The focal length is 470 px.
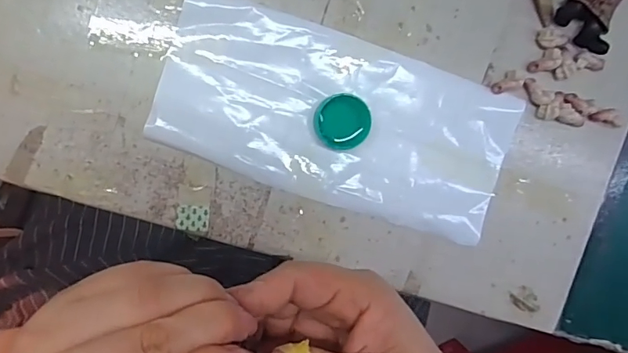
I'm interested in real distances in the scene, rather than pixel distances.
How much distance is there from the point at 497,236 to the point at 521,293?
42 millimetres

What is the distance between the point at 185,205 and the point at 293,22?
125 millimetres

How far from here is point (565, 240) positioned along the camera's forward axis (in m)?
0.32

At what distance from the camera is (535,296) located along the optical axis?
32.0cm

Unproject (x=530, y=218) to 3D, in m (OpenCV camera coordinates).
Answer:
(0.139, 0.027, 0.314)

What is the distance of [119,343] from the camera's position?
0.525 feet

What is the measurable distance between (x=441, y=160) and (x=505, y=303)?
0.10 metres

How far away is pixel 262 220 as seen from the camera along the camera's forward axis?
282 millimetres

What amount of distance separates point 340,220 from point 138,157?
0.13 m

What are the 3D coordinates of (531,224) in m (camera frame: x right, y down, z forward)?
(0.139, 0.030, 0.314)

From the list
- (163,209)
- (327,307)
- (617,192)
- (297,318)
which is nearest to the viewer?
(327,307)

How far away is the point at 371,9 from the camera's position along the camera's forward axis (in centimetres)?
27.8

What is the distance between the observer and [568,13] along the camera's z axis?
0.29 meters

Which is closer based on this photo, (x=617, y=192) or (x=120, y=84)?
(x=120, y=84)

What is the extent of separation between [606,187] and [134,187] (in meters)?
0.30

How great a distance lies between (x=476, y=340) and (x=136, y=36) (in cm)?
109.1

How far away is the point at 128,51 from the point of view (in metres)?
0.26

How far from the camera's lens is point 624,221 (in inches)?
12.89

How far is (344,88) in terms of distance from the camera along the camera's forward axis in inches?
11.03

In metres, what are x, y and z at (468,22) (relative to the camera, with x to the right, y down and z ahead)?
(0.093, -0.094, 0.287)

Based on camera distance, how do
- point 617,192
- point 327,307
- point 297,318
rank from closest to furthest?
point 327,307 < point 297,318 < point 617,192

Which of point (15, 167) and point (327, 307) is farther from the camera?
point (15, 167)

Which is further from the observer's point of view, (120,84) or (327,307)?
(120,84)
